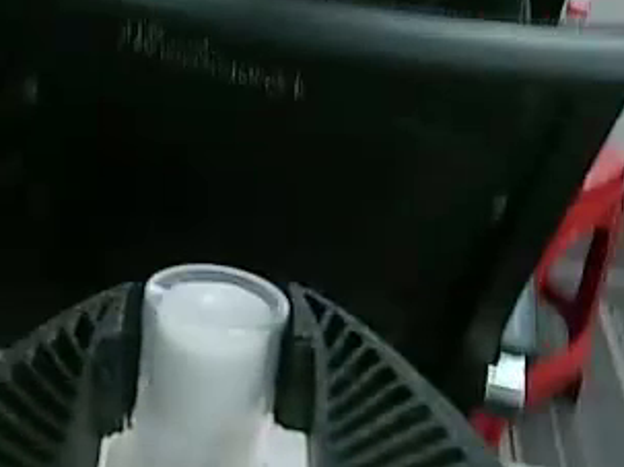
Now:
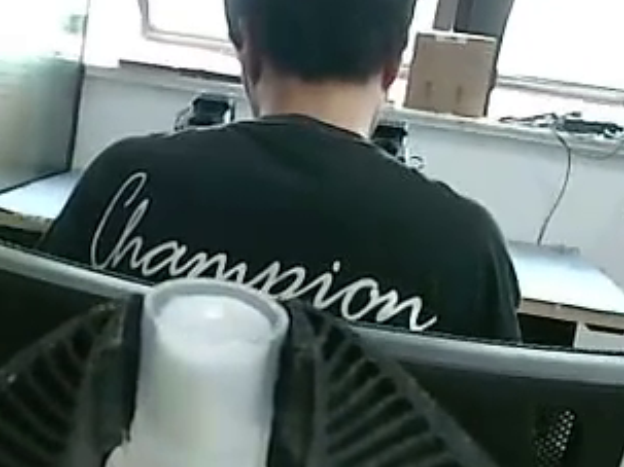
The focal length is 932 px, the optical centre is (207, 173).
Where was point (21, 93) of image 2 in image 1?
out of view
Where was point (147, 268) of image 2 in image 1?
out of view
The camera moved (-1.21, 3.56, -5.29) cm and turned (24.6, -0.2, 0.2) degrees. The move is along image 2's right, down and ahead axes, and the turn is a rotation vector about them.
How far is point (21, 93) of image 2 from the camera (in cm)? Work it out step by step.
Same point in image 1: out of view, so can't triangulate
Depth ~ 176.8 cm
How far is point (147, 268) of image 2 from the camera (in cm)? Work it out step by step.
Same point in image 1: out of view, so can't triangulate
Depth ~ 79.3 cm
